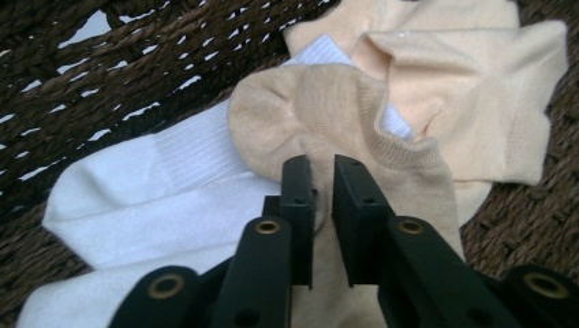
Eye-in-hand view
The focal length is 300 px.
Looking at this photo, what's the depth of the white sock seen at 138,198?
roughly 5.2 inches
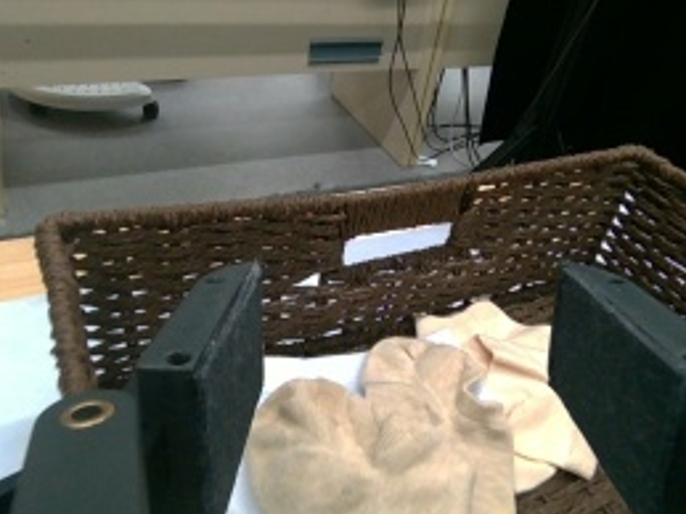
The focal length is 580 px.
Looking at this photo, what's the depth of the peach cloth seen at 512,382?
roughly 13.6 inches
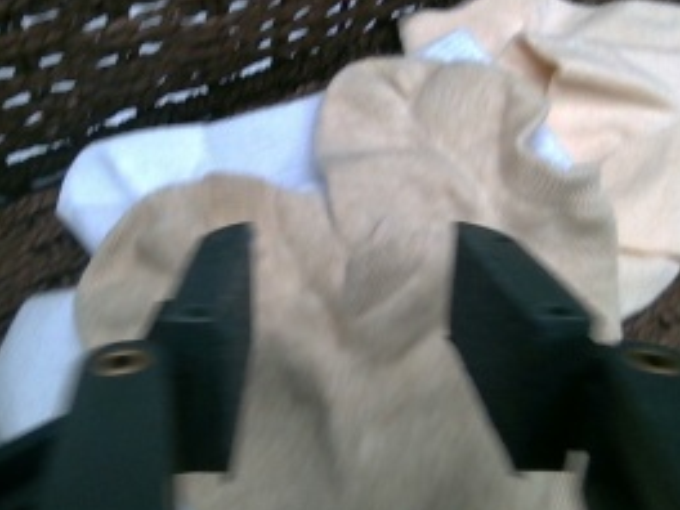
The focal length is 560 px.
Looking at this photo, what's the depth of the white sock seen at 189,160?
roughly 7.0 inches
